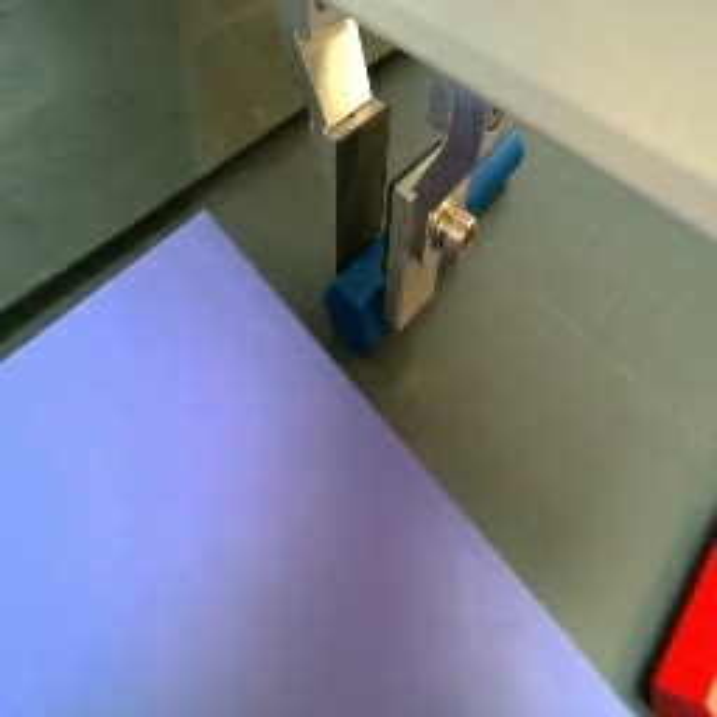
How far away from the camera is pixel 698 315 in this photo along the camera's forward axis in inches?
6.33

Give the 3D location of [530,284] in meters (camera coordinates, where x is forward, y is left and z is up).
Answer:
(0.167, -0.069, 0.022)

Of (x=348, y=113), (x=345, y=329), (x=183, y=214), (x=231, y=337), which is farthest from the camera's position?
(x=183, y=214)

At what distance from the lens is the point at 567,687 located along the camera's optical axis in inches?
2.48

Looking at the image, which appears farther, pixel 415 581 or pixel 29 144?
pixel 29 144

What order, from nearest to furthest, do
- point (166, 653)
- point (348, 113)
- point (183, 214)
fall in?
1. point (166, 653)
2. point (348, 113)
3. point (183, 214)

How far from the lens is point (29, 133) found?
5.97 inches

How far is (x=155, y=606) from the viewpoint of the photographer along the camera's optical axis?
6.8 cm

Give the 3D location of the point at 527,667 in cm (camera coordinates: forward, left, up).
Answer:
(6.4, -2.6, -3.4)

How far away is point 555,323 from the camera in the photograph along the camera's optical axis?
0.159m

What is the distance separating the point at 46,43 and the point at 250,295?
0.126 m

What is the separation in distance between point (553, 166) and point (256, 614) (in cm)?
19.3

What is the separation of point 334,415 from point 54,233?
0.135 m

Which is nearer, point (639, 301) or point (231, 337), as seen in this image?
point (231, 337)

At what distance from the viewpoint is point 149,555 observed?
7.1 cm

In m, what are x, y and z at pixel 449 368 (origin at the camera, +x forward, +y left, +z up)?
(0.151, -0.034, -0.002)

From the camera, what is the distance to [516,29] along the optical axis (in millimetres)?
61

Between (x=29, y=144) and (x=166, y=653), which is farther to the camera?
(x=29, y=144)

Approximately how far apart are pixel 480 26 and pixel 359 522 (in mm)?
60

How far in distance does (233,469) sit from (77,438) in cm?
3.0

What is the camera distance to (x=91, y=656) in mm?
65

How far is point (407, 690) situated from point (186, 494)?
43 mm

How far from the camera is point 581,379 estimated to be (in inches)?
5.86
